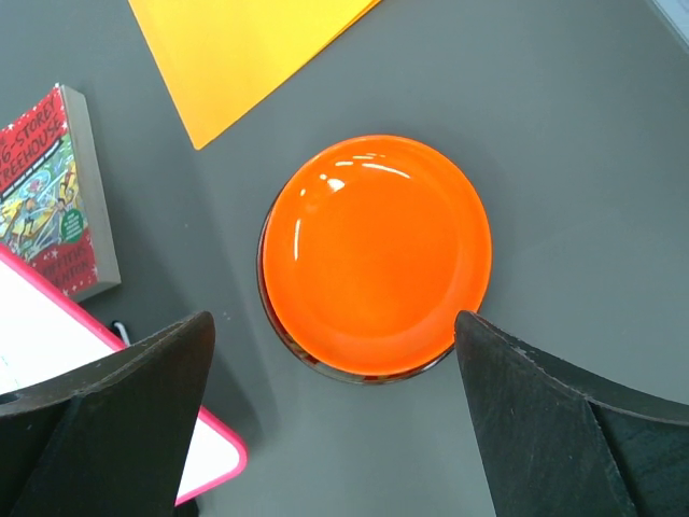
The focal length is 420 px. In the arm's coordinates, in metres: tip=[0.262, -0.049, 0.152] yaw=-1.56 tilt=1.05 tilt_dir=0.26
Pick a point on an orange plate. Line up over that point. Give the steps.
Orange plate: pixel (377, 245)
Where the gripper would land: (415, 317)
Gap right in the image ≈ -0.024 m
Gap up in the image ≈ 0.047 m
Image right, in the arm's axes = (cos(yaw), sin(yaw)) = (cos(-1.56), sin(-1.56)) = (0.011, -1.000)
Image up, in the arm's axes = (-sin(yaw), cos(yaw)) = (1.000, 0.011)
Move = gap right × image right + gap up × image up = -0.024 × (0.011, -1.000) + 0.047 × (1.000, 0.011) = (0.047, 0.025) m
Goal = tip + move = (0.262, -0.049) + (0.047, 0.025) = (0.309, -0.024) m
Length of the move = √(0.047² + 0.025²) = 0.053 m
Already lined up (within 0.02 m)? 0.053 ≥ 0.02, so no
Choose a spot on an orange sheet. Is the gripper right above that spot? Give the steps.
Orange sheet: pixel (223, 53)
Where the gripper would land: (415, 317)
Gap right in the image ≈ -0.159 m
Gap up in the image ≈ 0.217 m
Image right, in the arm's axes = (cos(yaw), sin(yaw)) = (cos(-1.56), sin(-1.56)) = (0.011, -1.000)
Image up, in the arm's axes = (-sin(yaw), cos(yaw)) = (1.000, 0.011)
Move = gap right × image right + gap up × image up = -0.159 × (0.011, -1.000) + 0.217 × (1.000, 0.011) = (0.215, 0.161) m
Goal = tip + move = (0.262, -0.049) + (0.215, 0.161) = (0.477, 0.112) m
Length of the move = √(0.215² + 0.161²) = 0.269 m
Lined up (within 0.02 m)? 0.269 ≥ 0.02, so no
